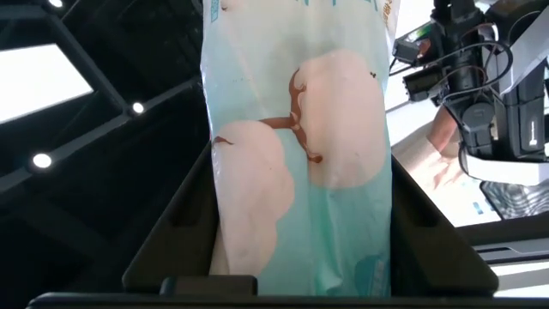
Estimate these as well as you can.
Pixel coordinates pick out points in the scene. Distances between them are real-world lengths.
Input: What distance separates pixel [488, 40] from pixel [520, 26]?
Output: ~0.046 m
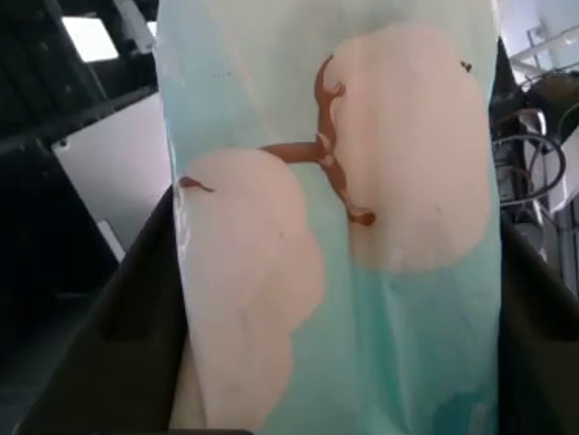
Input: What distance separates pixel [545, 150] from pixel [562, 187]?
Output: ~0.050 m
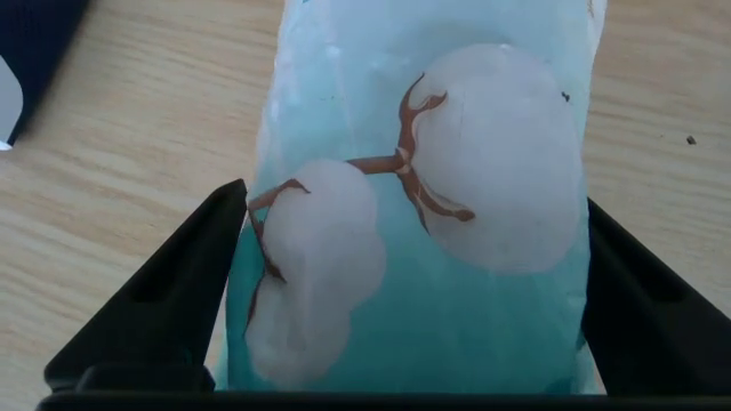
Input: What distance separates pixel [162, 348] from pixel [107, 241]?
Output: ~0.120 m
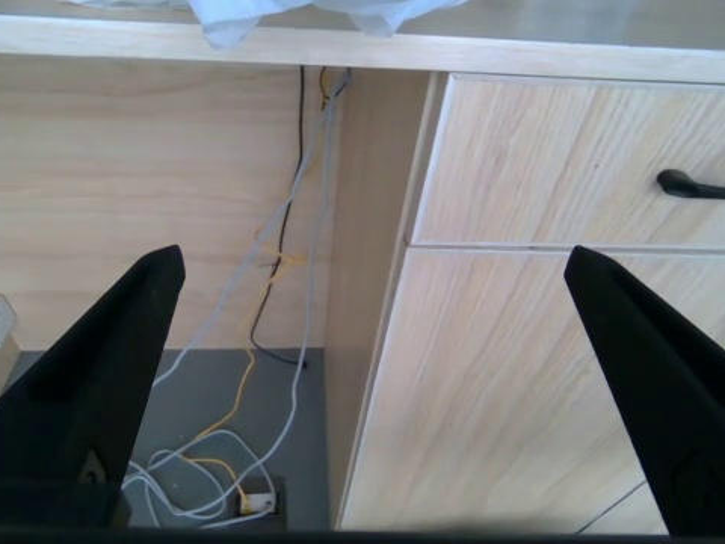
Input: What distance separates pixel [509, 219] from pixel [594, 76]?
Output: ~0.103 m
